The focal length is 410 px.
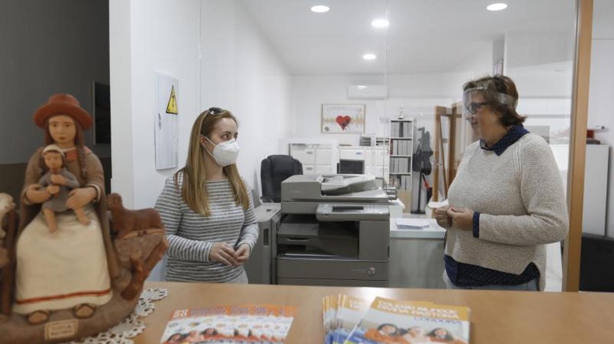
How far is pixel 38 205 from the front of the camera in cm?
77

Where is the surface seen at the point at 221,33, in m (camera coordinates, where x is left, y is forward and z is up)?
(0.60, 2.82, 0.97)

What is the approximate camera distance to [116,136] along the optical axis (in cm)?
167

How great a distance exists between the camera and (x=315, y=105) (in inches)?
141

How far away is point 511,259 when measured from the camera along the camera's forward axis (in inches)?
56.6

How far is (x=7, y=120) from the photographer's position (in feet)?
7.38

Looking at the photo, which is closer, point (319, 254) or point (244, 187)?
point (244, 187)

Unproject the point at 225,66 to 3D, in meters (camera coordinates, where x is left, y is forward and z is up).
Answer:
(0.58, 2.88, 0.75)

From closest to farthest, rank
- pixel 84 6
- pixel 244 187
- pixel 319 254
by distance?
1. pixel 244 187
2. pixel 319 254
3. pixel 84 6

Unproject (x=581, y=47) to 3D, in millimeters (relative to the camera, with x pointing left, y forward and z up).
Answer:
(-1692, 2494, 765)

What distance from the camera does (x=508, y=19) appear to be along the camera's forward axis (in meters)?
3.00

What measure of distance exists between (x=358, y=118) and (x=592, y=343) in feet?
9.25

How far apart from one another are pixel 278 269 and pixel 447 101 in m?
1.90

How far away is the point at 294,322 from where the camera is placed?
2.96 ft

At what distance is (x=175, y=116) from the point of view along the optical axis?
2.16 metres

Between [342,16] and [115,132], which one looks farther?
[342,16]

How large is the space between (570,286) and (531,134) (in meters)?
1.68

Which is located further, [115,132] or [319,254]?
[319,254]

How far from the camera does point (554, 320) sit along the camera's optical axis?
93 centimetres

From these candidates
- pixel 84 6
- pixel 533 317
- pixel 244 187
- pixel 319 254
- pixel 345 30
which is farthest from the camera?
pixel 345 30

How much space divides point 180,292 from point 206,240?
0.41 metres

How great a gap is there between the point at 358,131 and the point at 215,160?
7.17ft

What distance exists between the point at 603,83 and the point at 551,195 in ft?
6.23
